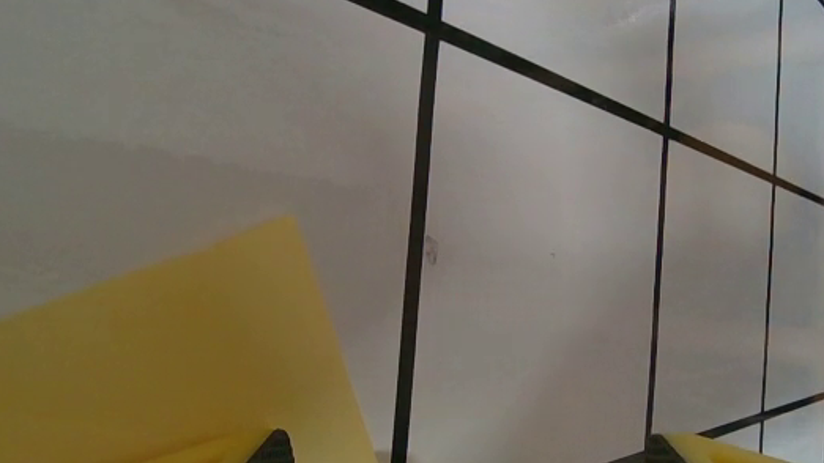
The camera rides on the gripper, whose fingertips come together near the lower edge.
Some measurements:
Distance from the end of the fingers to the paper seen at x=131, y=356, please. Measure in mm. Leave out the unit.
50
